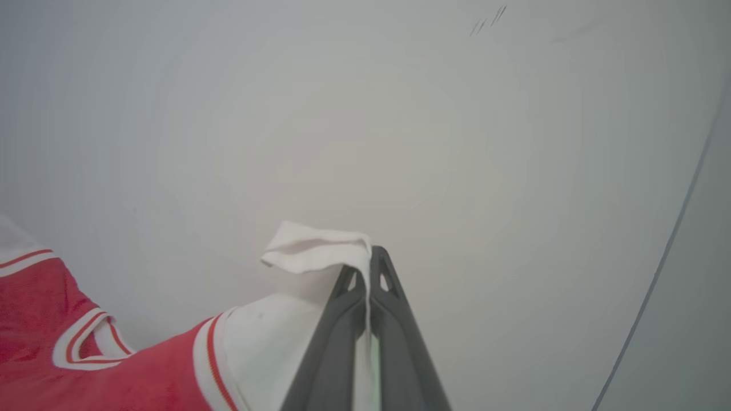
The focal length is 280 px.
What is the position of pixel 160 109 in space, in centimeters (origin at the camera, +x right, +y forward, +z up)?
(-30.0, 40.8, 13.9)

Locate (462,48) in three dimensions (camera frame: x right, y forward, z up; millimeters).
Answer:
(113, 328, 182)

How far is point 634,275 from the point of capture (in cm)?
32.8

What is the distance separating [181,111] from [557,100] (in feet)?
1.60

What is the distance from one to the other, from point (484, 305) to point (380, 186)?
19.9 centimetres

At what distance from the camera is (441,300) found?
36.8 centimetres

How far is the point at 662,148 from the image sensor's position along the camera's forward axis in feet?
0.99

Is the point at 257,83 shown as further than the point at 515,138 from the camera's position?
Yes

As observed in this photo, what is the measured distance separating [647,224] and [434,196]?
246 mm

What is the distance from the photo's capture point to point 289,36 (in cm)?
36.3

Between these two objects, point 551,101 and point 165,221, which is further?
point 165,221

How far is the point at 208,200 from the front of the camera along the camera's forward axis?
410 millimetres

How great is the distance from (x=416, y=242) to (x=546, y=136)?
195 mm

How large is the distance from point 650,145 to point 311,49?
1.352 ft

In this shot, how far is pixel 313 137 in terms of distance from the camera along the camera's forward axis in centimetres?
37.2

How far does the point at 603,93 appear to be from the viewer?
0.31m

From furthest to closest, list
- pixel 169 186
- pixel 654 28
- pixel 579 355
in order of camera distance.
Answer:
pixel 169 186
pixel 579 355
pixel 654 28

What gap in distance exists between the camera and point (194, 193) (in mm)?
413

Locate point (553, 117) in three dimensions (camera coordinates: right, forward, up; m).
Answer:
(0.214, 0.318, 0.099)

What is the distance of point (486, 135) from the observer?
0.33 metres

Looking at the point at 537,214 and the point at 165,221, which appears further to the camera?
the point at 165,221

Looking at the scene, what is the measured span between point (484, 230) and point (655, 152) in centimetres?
20.5

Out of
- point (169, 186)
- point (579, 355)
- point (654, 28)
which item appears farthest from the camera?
point (169, 186)
